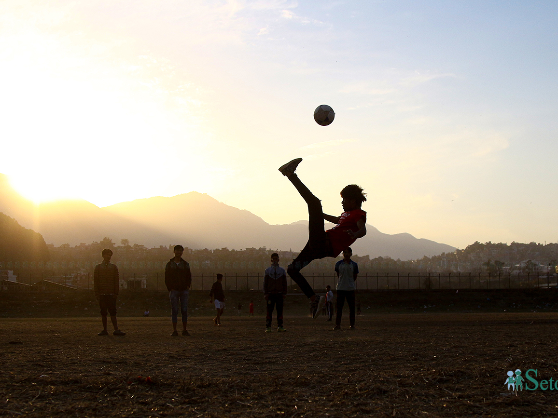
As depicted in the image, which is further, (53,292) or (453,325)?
(53,292)

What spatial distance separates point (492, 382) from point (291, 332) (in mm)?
7101

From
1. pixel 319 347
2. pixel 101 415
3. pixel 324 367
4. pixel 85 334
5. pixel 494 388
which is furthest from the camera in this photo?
pixel 85 334

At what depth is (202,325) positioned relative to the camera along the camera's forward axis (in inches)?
637

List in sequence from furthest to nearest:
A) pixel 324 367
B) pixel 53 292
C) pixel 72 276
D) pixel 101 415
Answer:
pixel 72 276
pixel 53 292
pixel 324 367
pixel 101 415

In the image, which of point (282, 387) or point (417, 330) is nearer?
point (282, 387)

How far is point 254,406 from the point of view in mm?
4118

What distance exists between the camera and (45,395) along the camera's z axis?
4.46 metres

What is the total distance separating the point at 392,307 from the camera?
133ft

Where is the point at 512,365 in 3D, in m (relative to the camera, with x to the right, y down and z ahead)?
(2.60, 1.74, 5.58)

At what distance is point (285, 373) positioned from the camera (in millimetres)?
5460

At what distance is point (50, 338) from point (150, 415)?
7165 millimetres

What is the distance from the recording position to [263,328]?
1437cm

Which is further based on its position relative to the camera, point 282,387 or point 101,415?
point 282,387

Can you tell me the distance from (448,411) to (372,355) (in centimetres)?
281

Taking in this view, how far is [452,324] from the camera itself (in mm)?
15751

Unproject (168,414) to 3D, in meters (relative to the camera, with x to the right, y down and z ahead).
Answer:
(-0.86, 1.59, 3.91)

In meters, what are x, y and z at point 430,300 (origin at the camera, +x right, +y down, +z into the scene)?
(13.20, 7.95, 43.75)

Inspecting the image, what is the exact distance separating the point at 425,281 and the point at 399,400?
187 ft

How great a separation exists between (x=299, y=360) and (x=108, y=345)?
3.72m

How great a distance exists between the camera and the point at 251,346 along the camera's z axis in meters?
8.05

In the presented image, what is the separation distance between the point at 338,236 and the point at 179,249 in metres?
5.12

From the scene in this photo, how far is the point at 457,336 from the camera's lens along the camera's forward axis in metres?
9.63
